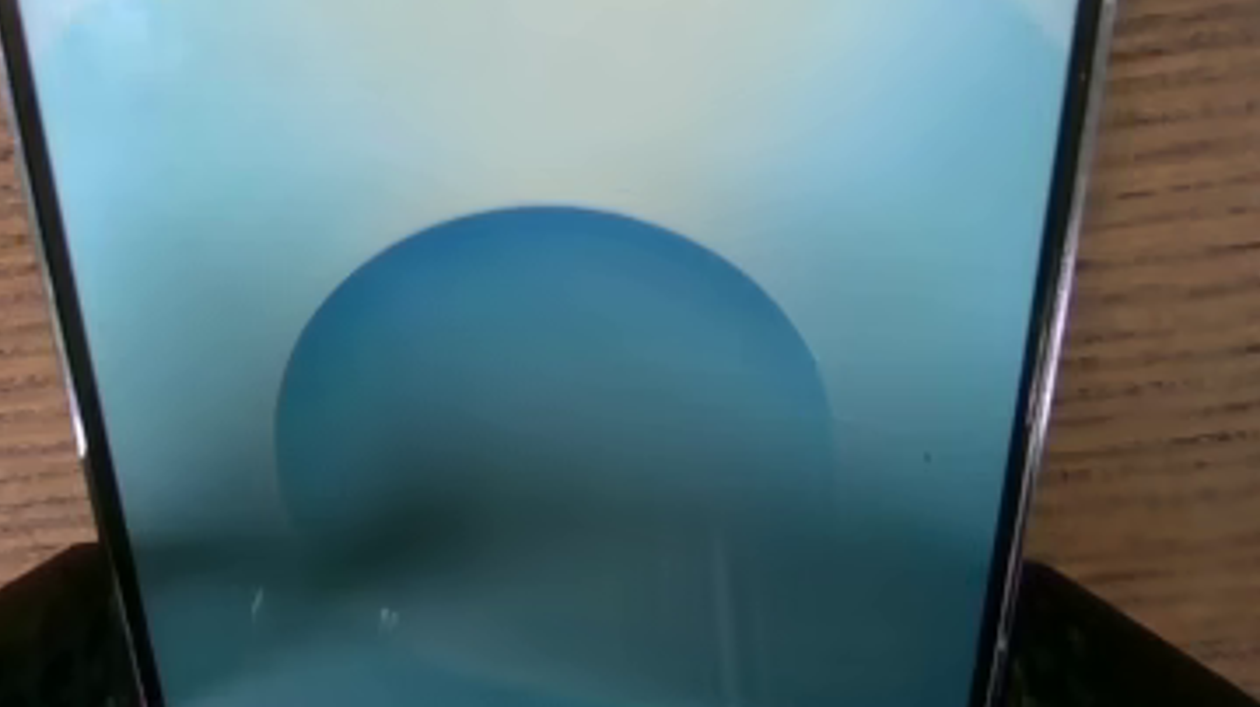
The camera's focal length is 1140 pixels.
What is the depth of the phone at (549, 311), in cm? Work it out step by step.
Real size ≈ 7.3 cm
Edge pixels: (57, 311), (1062, 311)
Size in pixels = 1062 - 57 = 1005 px
Depth = focal length × real size / size in pixels = 1140 × 7.3 / 1005 = 8.3 cm
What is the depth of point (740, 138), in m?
0.076
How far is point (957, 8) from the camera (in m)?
0.074
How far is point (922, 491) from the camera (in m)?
0.086
